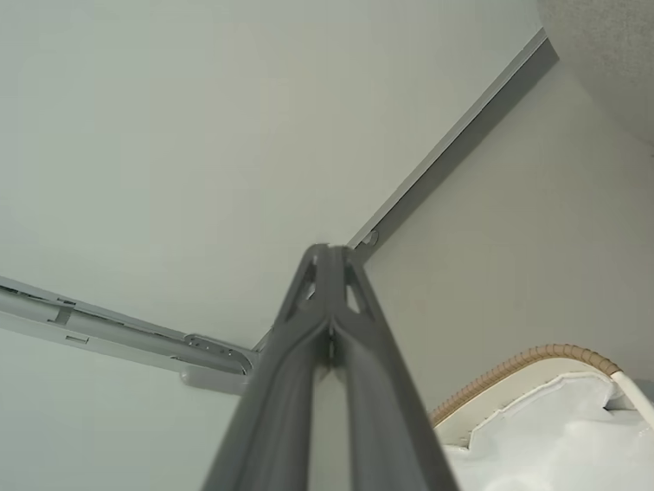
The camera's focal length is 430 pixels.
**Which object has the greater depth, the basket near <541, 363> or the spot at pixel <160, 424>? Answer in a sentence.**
Checking the basket near <541, 363> against the spot at pixel <160, 424>, the farther from the camera turns out to be the spot at pixel <160, 424>.

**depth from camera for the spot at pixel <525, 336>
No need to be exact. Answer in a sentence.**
The spot at pixel <525, 336> is at a depth of 510 mm.

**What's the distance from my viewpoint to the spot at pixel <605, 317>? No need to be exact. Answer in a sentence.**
From the viewpoint of this photo, the spot at pixel <605, 317> is 445 mm away.

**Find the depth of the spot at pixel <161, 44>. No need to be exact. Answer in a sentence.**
The camera is separated from the spot at pixel <161, 44> by 522 mm.

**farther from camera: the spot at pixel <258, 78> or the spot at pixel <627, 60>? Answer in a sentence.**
From the camera's viewpoint, the farther of the spot at pixel <258, 78> and the spot at pixel <627, 60> is the spot at pixel <258, 78>.

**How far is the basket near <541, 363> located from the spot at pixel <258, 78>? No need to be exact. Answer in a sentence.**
The distance separating the basket near <541, 363> and the spot at pixel <258, 78> is roughly 473 mm.

